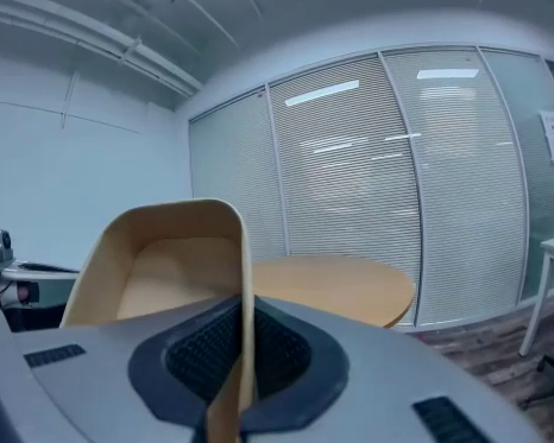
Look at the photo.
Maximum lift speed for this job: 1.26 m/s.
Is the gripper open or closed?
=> The gripper is closed on the thin edge of an object.
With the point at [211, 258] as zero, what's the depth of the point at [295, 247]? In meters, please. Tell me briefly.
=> That's about 1.43 m.
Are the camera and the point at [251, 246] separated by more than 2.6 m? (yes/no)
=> No.
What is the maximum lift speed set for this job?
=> 1.26 m/s
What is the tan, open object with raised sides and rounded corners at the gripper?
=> It is a tan tray or shallow box.
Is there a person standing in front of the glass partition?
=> No, nobody is there.
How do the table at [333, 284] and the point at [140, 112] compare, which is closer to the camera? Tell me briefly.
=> Should be the table at [333, 284].
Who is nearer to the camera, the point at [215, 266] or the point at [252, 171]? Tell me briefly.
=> The nearer one is the point at [215, 266].
